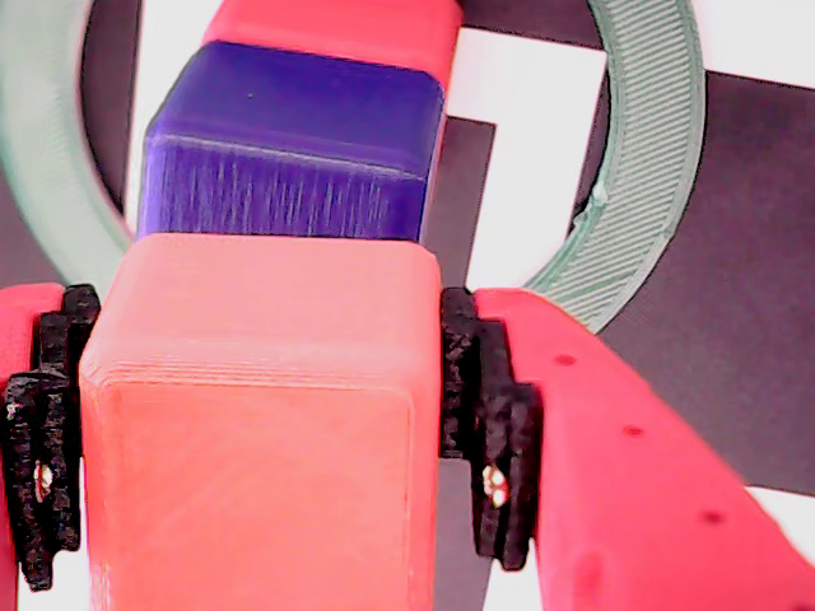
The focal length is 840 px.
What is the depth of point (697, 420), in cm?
21.8
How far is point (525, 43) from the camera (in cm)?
19.2
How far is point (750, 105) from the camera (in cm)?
19.0
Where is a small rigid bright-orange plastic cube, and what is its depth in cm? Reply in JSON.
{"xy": [261, 378], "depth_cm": 10.0}
